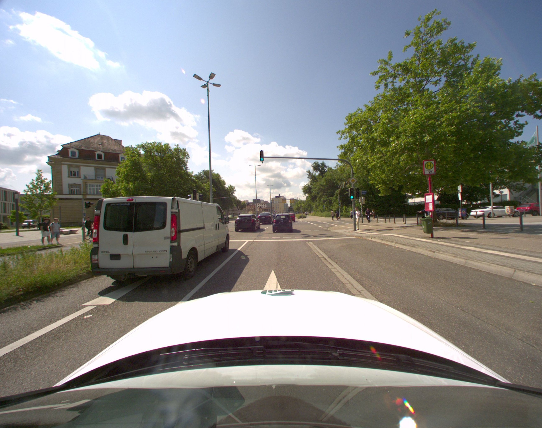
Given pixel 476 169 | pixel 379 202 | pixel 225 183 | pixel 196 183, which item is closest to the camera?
pixel 476 169

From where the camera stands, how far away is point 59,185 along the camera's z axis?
144 ft

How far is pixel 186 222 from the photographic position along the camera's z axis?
4674mm

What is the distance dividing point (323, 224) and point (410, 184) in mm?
9538

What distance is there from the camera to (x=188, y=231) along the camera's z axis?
471 cm

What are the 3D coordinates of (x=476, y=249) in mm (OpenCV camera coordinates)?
(5871, 1058, 5914)

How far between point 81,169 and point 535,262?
6559 centimetres

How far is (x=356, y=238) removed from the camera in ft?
36.0

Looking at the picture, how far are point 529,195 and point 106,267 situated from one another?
72829 mm

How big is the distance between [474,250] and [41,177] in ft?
164

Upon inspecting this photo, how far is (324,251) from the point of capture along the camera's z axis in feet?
25.8

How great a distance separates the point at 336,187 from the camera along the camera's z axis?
52093 millimetres

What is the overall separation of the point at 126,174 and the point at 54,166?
2903cm

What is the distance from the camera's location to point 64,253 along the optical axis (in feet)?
17.4

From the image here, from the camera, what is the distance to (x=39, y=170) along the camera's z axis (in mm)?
31971

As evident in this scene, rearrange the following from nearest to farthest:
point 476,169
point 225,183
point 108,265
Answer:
point 108,265, point 476,169, point 225,183

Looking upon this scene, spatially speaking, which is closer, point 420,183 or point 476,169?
point 476,169

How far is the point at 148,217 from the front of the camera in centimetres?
613

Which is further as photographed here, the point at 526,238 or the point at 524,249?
the point at 526,238

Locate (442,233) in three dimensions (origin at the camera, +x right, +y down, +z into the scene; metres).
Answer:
(7.75, 0.96, 9.38)

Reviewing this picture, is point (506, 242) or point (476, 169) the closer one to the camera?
point (506, 242)

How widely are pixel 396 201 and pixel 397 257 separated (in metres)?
37.0

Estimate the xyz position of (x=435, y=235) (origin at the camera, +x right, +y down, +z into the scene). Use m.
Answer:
(7.18, 0.99, 9.09)
